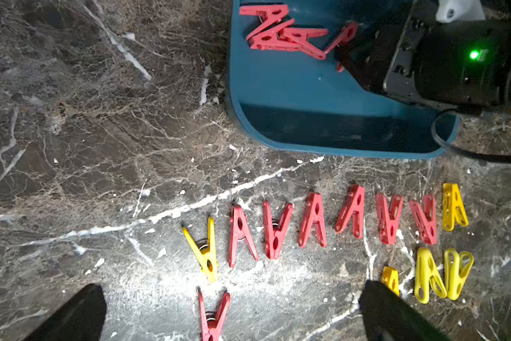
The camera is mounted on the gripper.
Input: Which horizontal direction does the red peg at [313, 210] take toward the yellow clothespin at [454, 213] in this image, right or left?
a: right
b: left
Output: a
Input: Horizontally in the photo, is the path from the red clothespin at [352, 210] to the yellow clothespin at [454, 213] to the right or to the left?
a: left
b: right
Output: b
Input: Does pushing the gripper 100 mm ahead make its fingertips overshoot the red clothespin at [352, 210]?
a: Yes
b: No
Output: b
